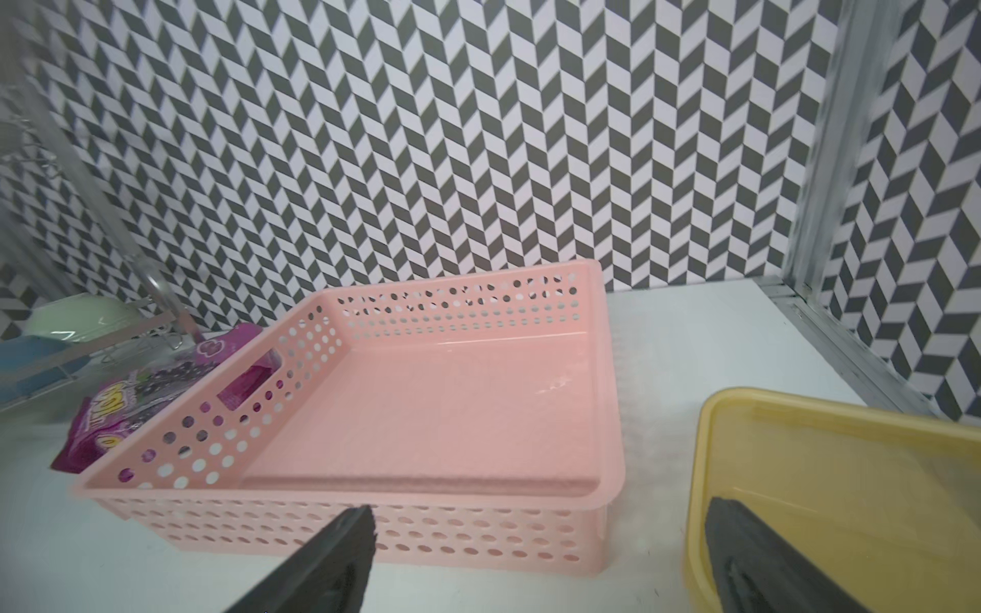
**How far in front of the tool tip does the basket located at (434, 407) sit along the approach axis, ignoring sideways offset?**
Roughly 0.190 m

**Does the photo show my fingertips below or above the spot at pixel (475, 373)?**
Below

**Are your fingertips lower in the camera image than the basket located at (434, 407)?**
Yes

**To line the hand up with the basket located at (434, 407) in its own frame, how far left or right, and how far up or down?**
Left by 0.069 m / down by 0.130 m

